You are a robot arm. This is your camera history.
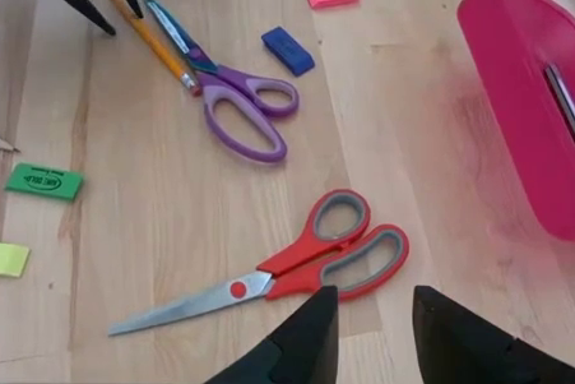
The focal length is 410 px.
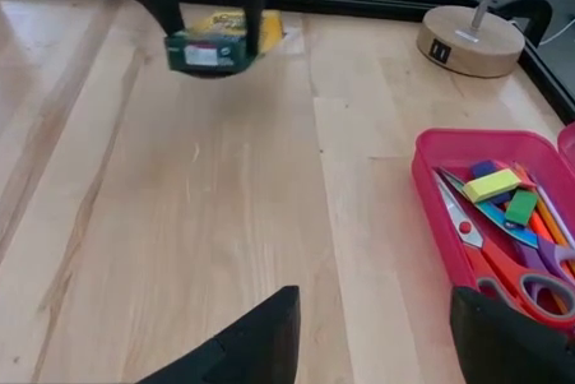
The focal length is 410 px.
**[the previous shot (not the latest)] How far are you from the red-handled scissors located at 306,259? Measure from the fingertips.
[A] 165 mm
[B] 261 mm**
[A] 165 mm

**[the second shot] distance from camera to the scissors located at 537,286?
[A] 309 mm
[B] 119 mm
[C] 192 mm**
[A] 309 mm

